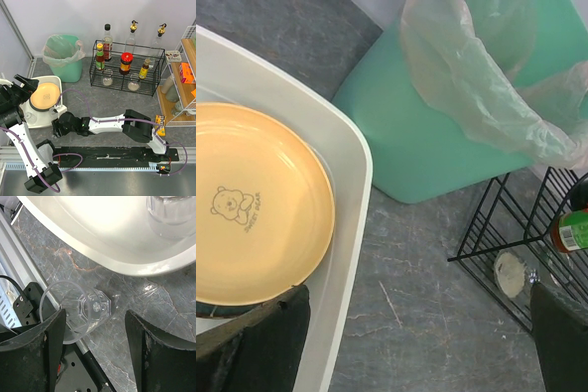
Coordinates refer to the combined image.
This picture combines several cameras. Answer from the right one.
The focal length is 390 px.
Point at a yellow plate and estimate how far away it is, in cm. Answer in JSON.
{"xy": [220, 199], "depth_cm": 38.3}
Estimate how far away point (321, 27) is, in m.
0.530
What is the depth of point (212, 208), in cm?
37.8
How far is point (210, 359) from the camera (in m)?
0.079
